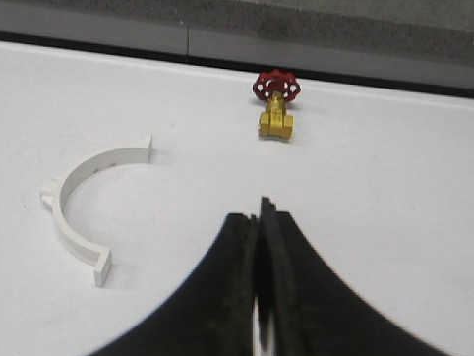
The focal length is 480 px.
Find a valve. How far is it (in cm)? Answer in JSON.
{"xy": [276, 87], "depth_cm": 52.8}
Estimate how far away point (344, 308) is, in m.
0.08
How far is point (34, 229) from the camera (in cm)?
38.6
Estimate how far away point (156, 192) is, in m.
0.43
